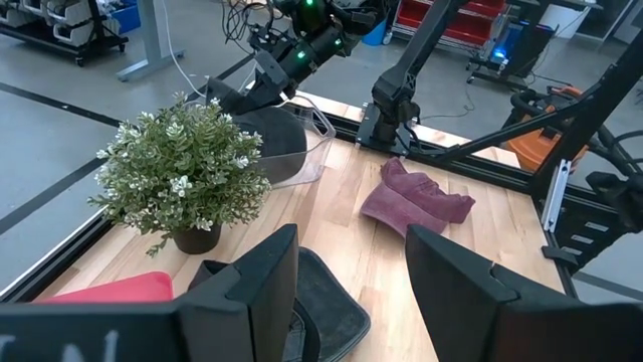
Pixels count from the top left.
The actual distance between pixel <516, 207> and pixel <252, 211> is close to 595 mm.
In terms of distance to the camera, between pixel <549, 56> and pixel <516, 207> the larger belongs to pixel <549, 56>.
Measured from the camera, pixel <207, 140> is 380 mm away.
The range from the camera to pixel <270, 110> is 555 mm.
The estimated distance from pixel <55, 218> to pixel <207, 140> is 1646 mm.
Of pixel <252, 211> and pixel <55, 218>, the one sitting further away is pixel <55, 218>.
